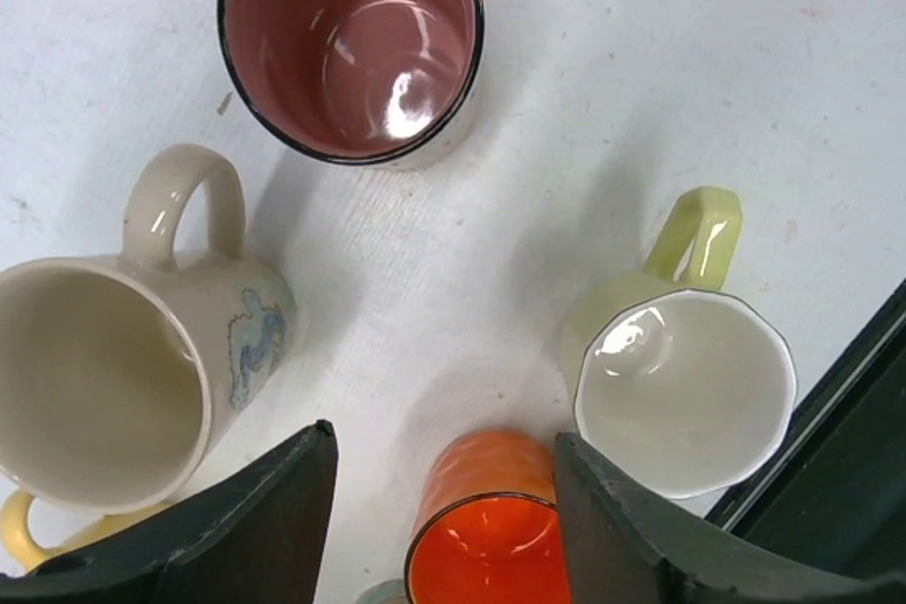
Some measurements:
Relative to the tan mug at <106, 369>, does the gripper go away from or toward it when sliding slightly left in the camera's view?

toward

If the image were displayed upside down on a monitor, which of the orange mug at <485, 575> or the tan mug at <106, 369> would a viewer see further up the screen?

the orange mug

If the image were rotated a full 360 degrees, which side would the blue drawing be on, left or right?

left

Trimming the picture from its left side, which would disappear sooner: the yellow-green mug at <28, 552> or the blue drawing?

the yellow-green mug

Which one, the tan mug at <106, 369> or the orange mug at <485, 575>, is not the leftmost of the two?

the orange mug

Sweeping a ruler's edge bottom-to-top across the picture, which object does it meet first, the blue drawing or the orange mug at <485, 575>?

the orange mug

